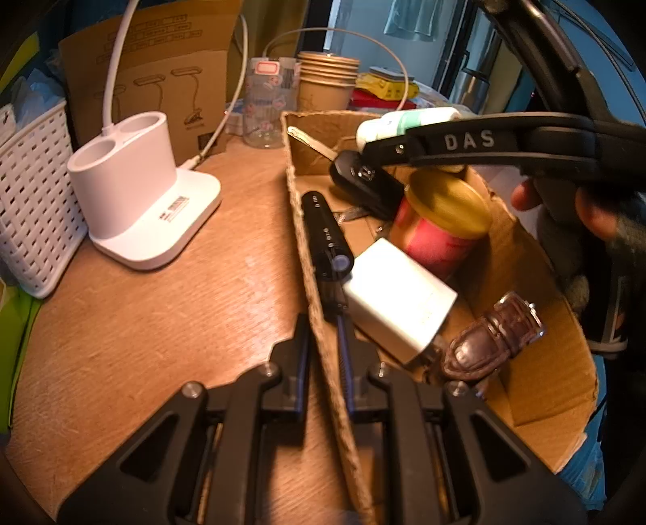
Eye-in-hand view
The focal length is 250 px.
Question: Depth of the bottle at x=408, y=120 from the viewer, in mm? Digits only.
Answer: 132

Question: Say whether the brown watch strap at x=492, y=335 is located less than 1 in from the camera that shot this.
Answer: Nope.

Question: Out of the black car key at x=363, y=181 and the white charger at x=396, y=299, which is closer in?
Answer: white charger

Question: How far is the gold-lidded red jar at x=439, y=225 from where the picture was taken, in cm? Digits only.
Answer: 11.3

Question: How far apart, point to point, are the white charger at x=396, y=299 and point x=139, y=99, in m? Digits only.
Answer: 0.255

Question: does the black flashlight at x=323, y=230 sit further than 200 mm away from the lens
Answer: Nope.

